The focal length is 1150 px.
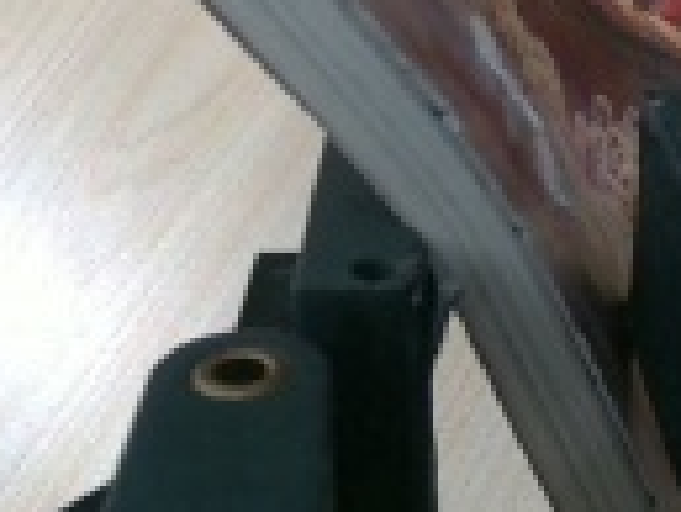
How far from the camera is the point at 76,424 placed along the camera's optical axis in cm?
22.1

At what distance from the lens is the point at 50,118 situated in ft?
0.921

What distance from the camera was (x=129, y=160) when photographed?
0.835 feet

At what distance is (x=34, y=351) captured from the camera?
0.784 ft

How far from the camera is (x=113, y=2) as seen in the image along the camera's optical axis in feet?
0.961

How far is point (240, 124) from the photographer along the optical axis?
0.240m

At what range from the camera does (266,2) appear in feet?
0.247

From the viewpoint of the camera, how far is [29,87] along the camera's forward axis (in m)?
0.293

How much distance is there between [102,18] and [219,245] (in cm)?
9.7

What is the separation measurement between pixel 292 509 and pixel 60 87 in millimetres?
240

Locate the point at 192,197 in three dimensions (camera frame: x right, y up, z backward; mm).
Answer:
(-29, 12, -236)

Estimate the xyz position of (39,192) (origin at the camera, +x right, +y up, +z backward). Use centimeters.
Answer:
(-6.7, 1.5, -26.6)

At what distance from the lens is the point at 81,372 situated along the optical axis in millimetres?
227

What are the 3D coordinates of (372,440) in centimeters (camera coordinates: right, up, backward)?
(0.2, -1.2, -8.0)
